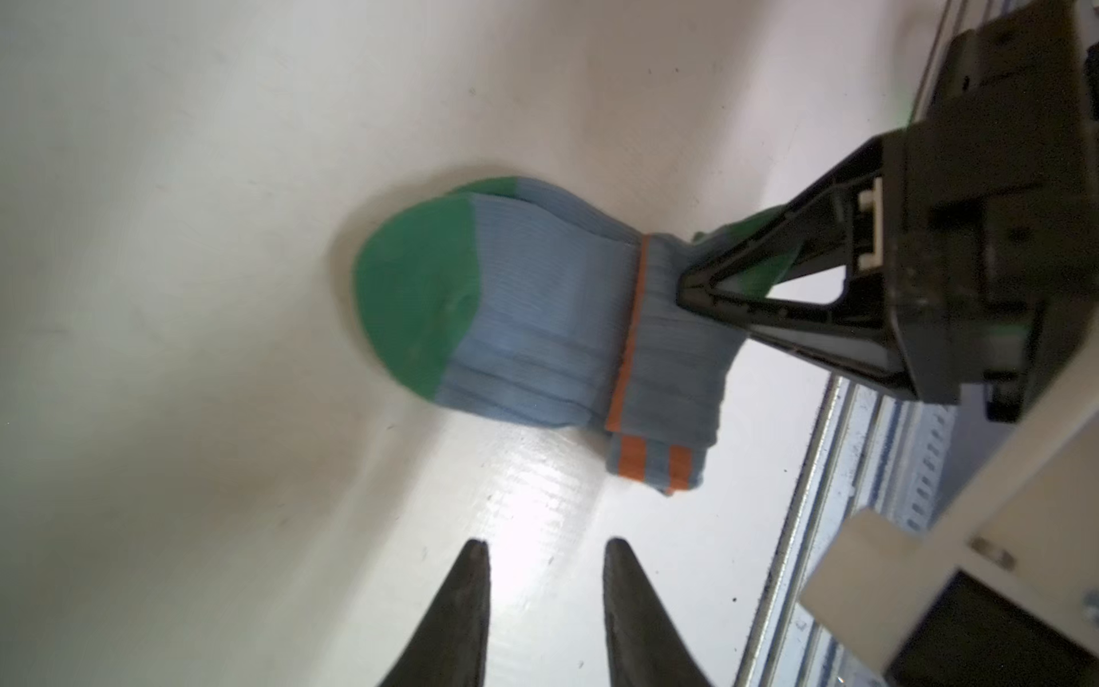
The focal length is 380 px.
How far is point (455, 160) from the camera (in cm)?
15.4
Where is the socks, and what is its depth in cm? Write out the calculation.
Pixel: (536, 310)
Endpoints: (353, 277), (736, 355)
Span in the image = √((736 − 353)² + (355 − 277)²) = 391 px
True span ≈ 14.9 cm
Distance = focal length × true span / span in the image = 380 × 14.9 / 391 = 14.5 cm
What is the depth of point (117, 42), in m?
0.12
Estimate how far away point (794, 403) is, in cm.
22.9
